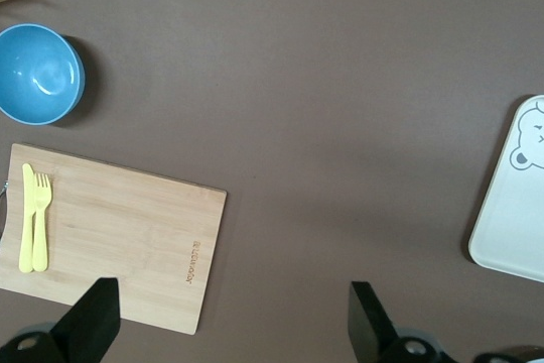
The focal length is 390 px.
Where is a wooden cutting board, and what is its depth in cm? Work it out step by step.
Pixel: (138, 227)
Edge pixels: (6, 216), (210, 263)
Apparent size = sqrt((210 - 6)^2 + (263 - 216)^2) = 209 px
True size: about 32.5 cm
Distance = focal length * true size / apparent size = 390 * 32.5 / 209 = 60.6 cm
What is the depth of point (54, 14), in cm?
56.4
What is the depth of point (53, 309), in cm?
63.2
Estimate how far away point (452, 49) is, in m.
0.552
